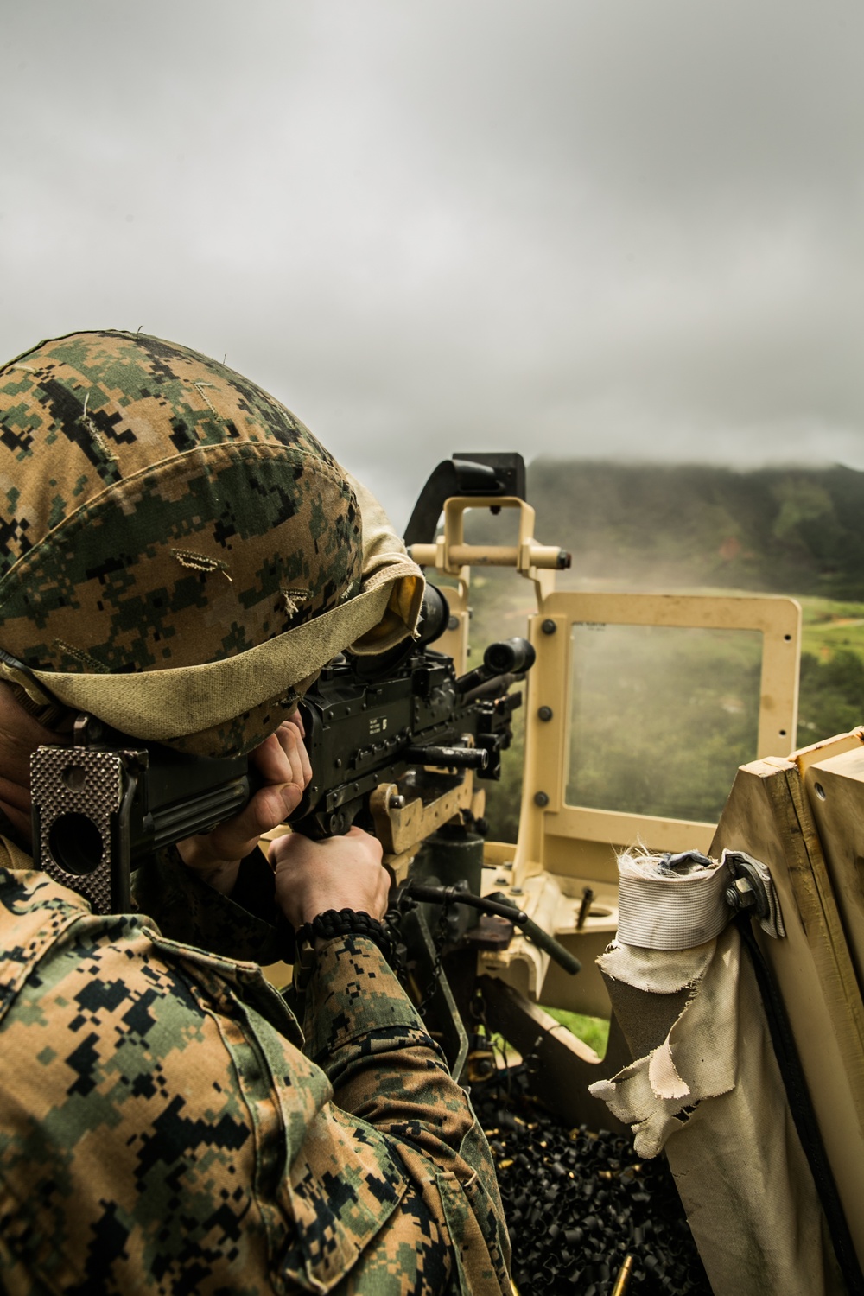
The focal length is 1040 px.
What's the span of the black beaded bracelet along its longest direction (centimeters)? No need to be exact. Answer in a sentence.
My estimate is 7 centimeters.
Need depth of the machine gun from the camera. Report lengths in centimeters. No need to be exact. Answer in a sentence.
It's roughly 122 centimeters from the lens.
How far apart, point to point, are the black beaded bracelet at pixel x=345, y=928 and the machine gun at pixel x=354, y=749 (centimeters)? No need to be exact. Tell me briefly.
Estimated: 39 centimeters.
